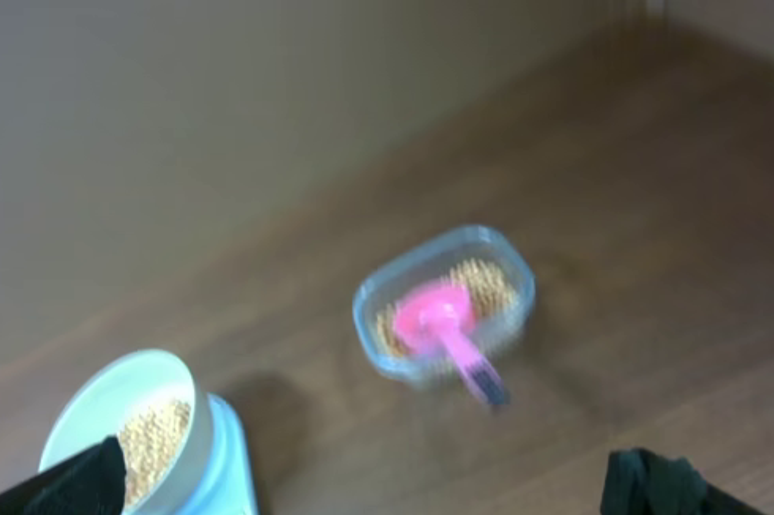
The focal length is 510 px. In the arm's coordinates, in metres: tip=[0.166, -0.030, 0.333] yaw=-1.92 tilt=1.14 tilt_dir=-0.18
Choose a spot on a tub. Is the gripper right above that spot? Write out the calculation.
Tub: pixel (504, 261)
Where the gripper would land: below the image
Gap right in the image: about 0.023 m
Gap up in the image: about 0.288 m
Image right, in the arm's axes = (cos(yaw), sin(yaw)) = (cos(-1.92), sin(-1.92)) = (-0.342, -0.940)
Image up, in the arm's axes = (-sin(yaw), cos(yaw)) = (0.940, -0.342)
Move = gap right * image right + gap up * image up = 0.023 * (-0.342, -0.940) + 0.288 * (0.940, -0.342) = (0.263, -0.120) m
Target = tip + move = (0.166, -0.030) + (0.263, -0.120) = (0.429, -0.150) m
Distance to move = sqrt(0.263^2 + (-0.120)^2) = 0.289 m
Lined up (within 0.02 m)? 0.289 >= 0.02, so no
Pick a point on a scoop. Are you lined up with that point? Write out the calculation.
Scoop: pixel (433, 313)
Where the gripper would land: below the image
Gap right in the image: about -0.046 m
Gap up in the image: about 0.239 m
Image right, in the arm's axes = (cos(yaw), sin(yaw)) = (cos(-1.92), sin(-1.92)) = (-0.342, -0.940)
Image up, in the arm's axes = (-sin(yaw), cos(yaw)) = (0.940, -0.342)
Move = gap right * image right + gap up * image up = -0.046 * (-0.342, -0.940) + 0.239 * (0.940, -0.342) = (0.240, -0.038) m
Target = tip + move = (0.166, -0.030) + (0.240, -0.038) = (0.406, -0.068) m
Distance to move = sqrt(0.240^2 + (-0.038)^2) = 0.243 m
Lined up (within 0.02 m)? 0.243 >= 0.02, so no
